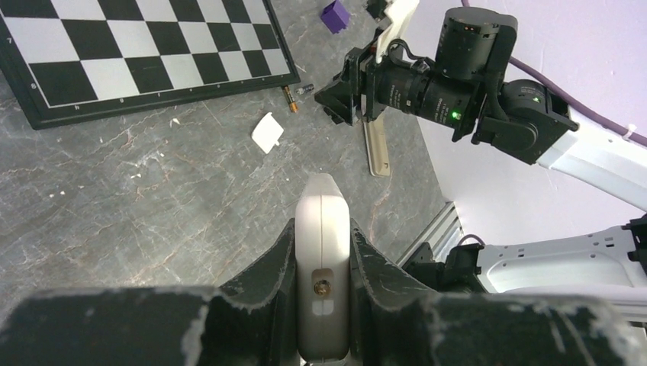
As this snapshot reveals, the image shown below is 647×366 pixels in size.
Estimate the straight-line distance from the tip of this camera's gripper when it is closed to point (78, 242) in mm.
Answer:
240

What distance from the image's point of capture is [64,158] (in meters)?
0.274

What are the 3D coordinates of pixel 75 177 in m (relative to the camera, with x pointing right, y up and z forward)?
(-0.214, 0.006, 0.277)

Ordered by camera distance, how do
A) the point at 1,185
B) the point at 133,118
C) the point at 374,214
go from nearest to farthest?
the point at 1,185 < the point at 133,118 < the point at 374,214

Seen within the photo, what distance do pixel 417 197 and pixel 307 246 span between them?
2.173 feet

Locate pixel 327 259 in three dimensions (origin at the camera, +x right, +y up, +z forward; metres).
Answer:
(0.000, -0.022, 0.095)

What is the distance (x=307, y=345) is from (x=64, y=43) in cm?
32.2

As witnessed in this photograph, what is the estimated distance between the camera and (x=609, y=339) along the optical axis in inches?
1.21

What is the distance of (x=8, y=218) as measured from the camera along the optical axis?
0.796 feet

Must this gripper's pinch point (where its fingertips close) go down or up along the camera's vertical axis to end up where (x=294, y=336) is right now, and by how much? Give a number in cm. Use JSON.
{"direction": "down", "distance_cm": 2.7}

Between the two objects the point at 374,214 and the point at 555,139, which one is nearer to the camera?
the point at 555,139

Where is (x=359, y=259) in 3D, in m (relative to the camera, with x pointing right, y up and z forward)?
(0.009, -0.022, 0.097)

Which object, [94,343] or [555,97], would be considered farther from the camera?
[555,97]

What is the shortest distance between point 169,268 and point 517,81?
412 millimetres

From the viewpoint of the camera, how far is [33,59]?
10.03 inches

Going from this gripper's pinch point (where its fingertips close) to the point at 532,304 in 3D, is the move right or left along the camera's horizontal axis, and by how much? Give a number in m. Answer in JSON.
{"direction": "right", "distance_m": 0.023}

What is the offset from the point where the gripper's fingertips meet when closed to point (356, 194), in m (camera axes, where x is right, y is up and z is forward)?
(0.049, 0.000, 0.413)

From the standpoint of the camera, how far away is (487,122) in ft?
1.106

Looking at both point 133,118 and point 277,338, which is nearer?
point 277,338

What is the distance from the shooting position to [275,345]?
0.068m

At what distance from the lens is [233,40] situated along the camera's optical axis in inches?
15.80

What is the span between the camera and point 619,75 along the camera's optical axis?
59.5 cm

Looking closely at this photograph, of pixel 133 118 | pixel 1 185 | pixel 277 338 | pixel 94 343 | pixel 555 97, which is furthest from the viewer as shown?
pixel 555 97

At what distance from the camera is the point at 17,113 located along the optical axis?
0.257 meters

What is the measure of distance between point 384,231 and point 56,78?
498mm

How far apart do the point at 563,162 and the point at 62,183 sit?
472 millimetres

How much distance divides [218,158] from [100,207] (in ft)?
0.423
